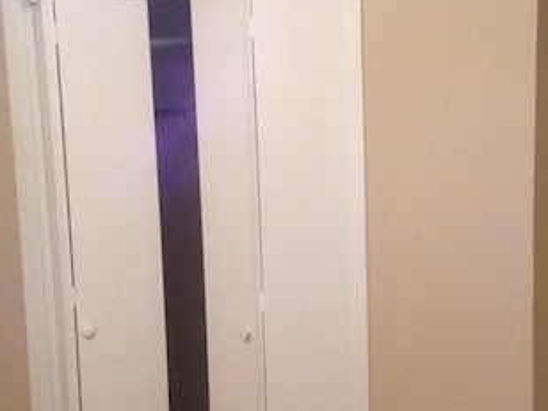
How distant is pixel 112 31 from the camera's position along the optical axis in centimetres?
319

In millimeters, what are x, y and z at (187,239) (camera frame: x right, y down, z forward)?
(-367, 147, 4268)

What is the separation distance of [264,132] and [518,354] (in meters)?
0.99

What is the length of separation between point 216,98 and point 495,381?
1200mm

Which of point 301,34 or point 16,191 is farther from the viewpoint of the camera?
point 16,191

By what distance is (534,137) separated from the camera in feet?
8.58

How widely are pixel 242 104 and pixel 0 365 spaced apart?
1343 millimetres

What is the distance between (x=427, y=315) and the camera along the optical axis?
2.81m

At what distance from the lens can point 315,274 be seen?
297 cm

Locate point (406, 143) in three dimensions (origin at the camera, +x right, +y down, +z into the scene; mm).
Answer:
(378, -178, 2787)

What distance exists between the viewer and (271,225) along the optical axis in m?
2.99

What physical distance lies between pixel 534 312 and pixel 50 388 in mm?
1714

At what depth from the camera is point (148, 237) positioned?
10.8 ft

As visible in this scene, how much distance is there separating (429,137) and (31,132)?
1.38 metres

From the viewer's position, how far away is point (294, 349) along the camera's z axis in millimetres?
3008

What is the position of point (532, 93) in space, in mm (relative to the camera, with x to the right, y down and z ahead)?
(695, -302, 2601)

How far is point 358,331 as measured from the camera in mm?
2900

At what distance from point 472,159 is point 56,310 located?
5.11 ft

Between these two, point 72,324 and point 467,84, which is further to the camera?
point 72,324

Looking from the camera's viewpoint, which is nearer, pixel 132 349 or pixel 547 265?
pixel 547 265

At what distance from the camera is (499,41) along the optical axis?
8.65 ft
